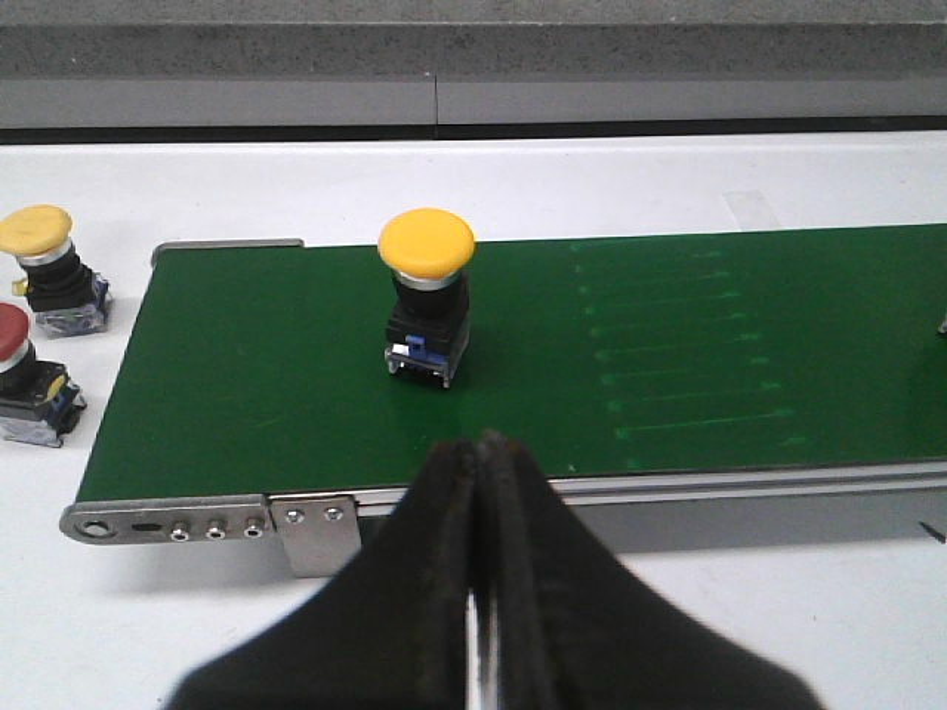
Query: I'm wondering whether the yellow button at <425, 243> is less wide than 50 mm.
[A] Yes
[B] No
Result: [A] Yes
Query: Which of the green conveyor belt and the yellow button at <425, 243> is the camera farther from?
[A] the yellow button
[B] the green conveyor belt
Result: [B] the green conveyor belt
